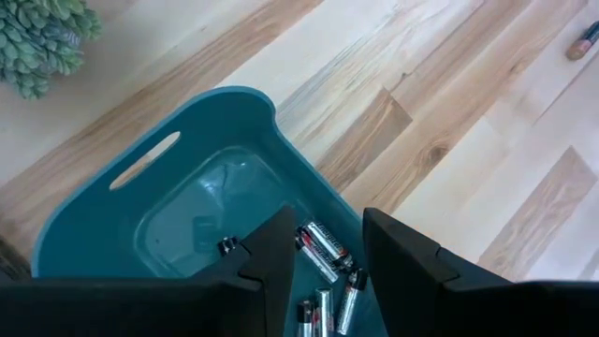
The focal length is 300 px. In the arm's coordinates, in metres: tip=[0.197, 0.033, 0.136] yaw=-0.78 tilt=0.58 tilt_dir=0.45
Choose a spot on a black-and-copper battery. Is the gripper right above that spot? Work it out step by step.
Black-and-copper battery: pixel (304, 305)
Spot straight below the gripper: (279, 228)
Offset right in the image ≈ 0.019 m
Offset up in the image ≈ -0.057 m
Image right, in the arm's axes = (cos(yaw), sin(yaw)) = (cos(-0.78), sin(-0.78)) = (0.711, -0.703)
Image up, in the arm's axes = (-sin(yaw), cos(yaw)) = (0.703, 0.711)
Move = offset right * image right + offset up * image up = 0.019 * (0.711, -0.703) + (-0.057) * (0.703, 0.711) = (-0.027, -0.054) m
Target = tip + move = (0.197, 0.033) + (-0.027, -0.054) = (0.170, -0.021) m
Length of the move = sqrt((-0.027)^2 + (-0.054)^2) = 0.060 m
Lined up (within 0.02 m)? 0.060 >= 0.02, so no
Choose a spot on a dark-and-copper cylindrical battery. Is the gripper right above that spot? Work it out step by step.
Dark-and-copper cylindrical battery: pixel (581, 46)
Spot straight below the gripper: (279, 228)
Offset right in the image ≈ 0.302 m
Offset up in the image ≈ 0.182 m
Image right, in the arm's axes = (cos(yaw), sin(yaw)) = (cos(-0.78), sin(-0.78)) = (0.711, -0.703)
Image up, in the arm's axes = (-sin(yaw), cos(yaw)) = (0.703, 0.711)
Move = offset right * image right + offset up * image up = 0.302 * (0.711, -0.703) + 0.182 * (0.703, 0.711) = (0.343, -0.083) m
Target = tip + move = (0.197, 0.033) + (0.343, -0.083) = (0.540, -0.050) m
Length of the move = sqrt(0.343^2 + (-0.083)^2) = 0.353 m
Lined up (within 0.02 m)? 0.353 >= 0.02, so no
